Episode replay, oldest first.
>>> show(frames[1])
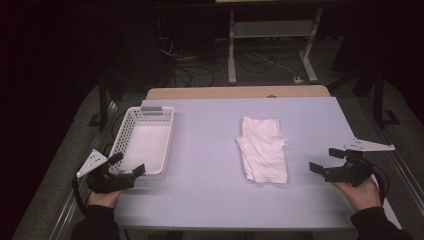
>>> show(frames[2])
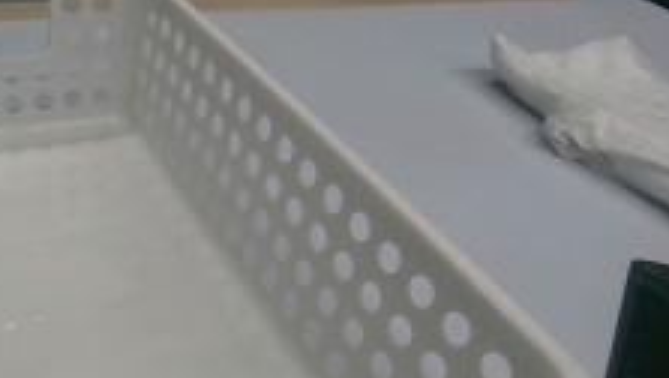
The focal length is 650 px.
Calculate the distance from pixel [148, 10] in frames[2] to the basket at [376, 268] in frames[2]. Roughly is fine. A string stretched from pixel [148, 10] in frames[2] to the basket at [376, 268] in frames[2] would measure 7 in.
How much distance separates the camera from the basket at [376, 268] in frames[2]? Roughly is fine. Seen from the camera, the basket at [376, 268] in frames[2] lies at a depth of 7 in.
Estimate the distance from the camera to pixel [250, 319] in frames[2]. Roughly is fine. Measured from the camera, pixel [250, 319] in frames[2] is 9 in away.
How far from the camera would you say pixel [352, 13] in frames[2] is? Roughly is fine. Along the camera's viewing axis, pixel [352, 13] in frames[2] is 21 in out.
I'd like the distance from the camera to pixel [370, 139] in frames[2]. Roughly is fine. The distance from the camera to pixel [370, 139] in frames[2] comes out to 15 in.
